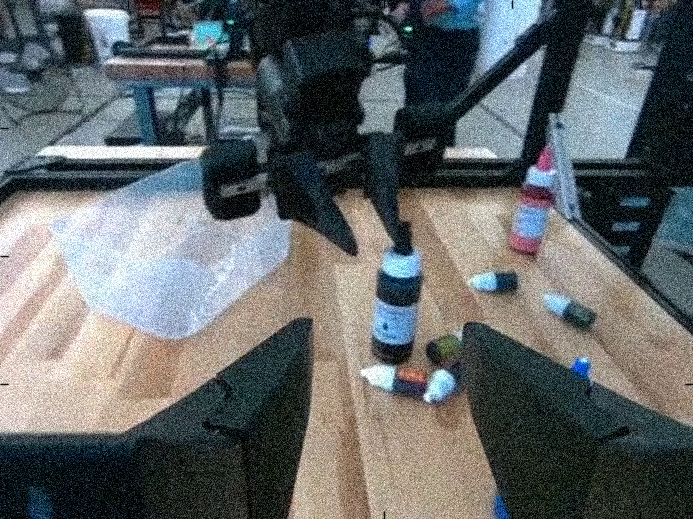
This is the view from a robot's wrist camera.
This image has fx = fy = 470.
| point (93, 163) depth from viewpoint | 692 mm. |
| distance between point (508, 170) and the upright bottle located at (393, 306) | 463 mm. |
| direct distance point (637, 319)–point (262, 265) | 370 mm. |
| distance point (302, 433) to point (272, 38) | 329 mm. |
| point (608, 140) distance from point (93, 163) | 3236 mm. |
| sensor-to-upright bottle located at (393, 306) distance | 346 mm. |
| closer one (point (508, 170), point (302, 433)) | Point (302, 433). |
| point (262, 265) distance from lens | 475 mm. |
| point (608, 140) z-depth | 3058 mm. |
